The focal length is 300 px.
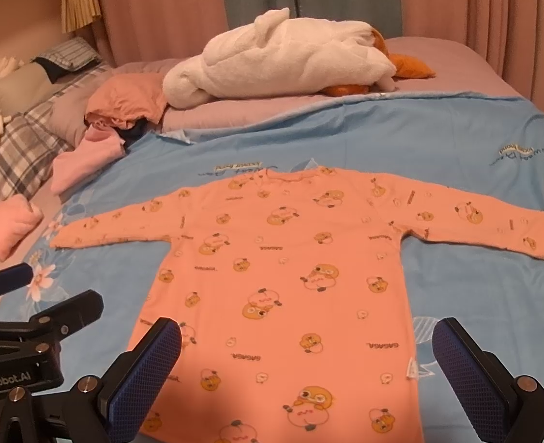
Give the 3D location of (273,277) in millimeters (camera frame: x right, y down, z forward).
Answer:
(2, 71, 375)

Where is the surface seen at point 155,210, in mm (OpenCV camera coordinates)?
(-229, -23, 551)

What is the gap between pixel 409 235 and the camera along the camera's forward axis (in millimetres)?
379

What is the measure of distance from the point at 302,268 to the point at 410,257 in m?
0.141

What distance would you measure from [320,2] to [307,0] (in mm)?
59

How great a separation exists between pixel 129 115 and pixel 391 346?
84.5 cm

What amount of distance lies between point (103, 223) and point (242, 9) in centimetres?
120.4

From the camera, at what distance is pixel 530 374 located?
0.642 ft

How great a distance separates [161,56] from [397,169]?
4.800 feet

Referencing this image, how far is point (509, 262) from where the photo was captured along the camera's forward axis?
30.1 centimetres

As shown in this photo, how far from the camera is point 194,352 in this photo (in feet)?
1.028

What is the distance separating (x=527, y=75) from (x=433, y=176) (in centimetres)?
126.6

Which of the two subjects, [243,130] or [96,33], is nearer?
[243,130]

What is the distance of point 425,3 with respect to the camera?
92.4cm

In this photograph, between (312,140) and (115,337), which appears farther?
(312,140)

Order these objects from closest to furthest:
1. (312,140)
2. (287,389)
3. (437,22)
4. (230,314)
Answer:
(287,389)
(230,314)
(312,140)
(437,22)

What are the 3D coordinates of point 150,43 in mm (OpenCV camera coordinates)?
(-693, -969, 1324)

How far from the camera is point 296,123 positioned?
621 millimetres

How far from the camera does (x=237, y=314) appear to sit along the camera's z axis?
343 mm

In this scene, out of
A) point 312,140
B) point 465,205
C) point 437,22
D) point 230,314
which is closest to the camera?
point 230,314

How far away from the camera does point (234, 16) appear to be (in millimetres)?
1199

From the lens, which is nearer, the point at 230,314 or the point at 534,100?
the point at 230,314

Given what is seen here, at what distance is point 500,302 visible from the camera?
0.269 metres
